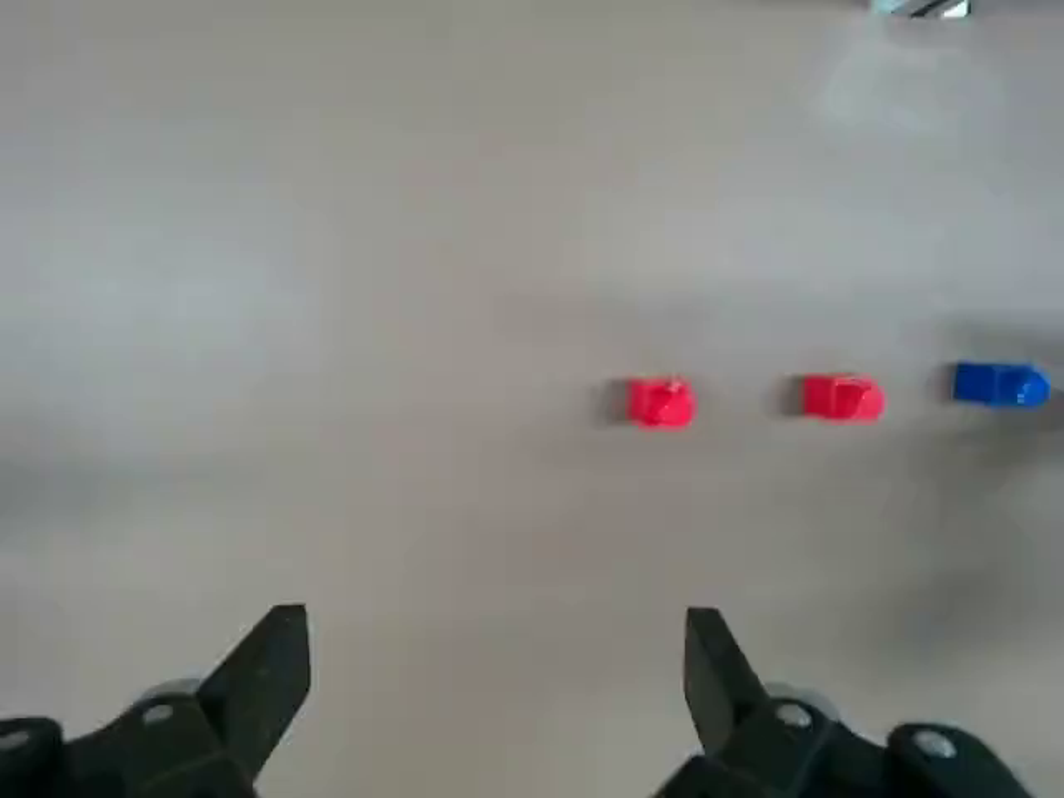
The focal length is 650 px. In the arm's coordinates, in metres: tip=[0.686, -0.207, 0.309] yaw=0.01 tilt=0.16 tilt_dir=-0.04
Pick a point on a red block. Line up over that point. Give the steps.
Red block: pixel (837, 398)
Where the gripper would land: (460, 422)
Gap right in the picture ≈ 0.266 m
Gap up in the picture ≈ 0.014 m
Picture right, in the arm's axes = (cos(yaw), sin(yaw)) = (cos(0.01), sin(0.01)) = (1.000, 0.010)
Picture up, in the arm's axes = (-sin(yaw), cos(yaw)) = (-0.010, 1.000)
Move = gap right × picture right + gap up × picture up = 0.266 × (1.000, 0.010) + 0.014 × (-0.010, 1.000) = (0.266, 0.017) m
New position = tip + move = (0.686, -0.207) + (0.266, 0.017) = (0.952, -0.190) m
Distance to move = √(0.266² + 0.017²) = 0.267 m
Already lined up (within 0.02 m)? 0.267 ≥ 0.02, so no
